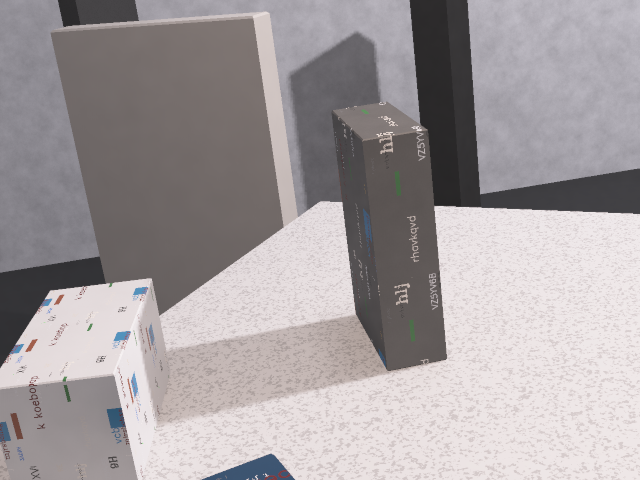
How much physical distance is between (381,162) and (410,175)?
0.02m

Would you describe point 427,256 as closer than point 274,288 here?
Yes

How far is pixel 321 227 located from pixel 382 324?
0.31 meters

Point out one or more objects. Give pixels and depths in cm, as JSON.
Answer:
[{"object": "box", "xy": [391, 232], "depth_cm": 56.5}]

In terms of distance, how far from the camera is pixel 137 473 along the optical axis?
504 millimetres

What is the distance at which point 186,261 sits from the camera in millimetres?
1810

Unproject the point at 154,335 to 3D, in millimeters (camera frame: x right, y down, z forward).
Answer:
(-108, 63, 594)

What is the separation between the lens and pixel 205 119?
1.66 metres

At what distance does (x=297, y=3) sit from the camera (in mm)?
2916

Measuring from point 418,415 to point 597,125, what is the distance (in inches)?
112.47

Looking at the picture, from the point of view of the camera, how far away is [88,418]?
0.49m

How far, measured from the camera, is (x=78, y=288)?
23.83 inches

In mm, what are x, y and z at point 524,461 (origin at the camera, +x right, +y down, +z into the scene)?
(110, 119, 485)

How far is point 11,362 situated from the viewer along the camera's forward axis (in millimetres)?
510

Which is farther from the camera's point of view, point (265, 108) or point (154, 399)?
point (265, 108)

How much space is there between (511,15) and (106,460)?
2.78m

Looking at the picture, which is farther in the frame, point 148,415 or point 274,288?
point 274,288

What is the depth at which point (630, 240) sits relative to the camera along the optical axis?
75.5cm
